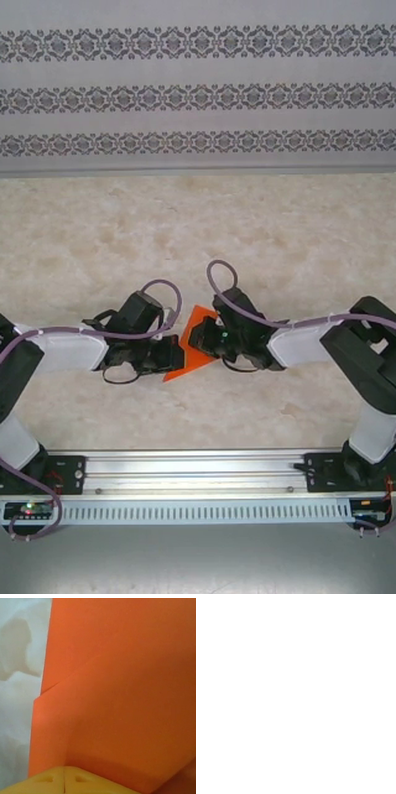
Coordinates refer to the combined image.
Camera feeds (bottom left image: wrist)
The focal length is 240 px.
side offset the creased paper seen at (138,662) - right by 2.0 cm
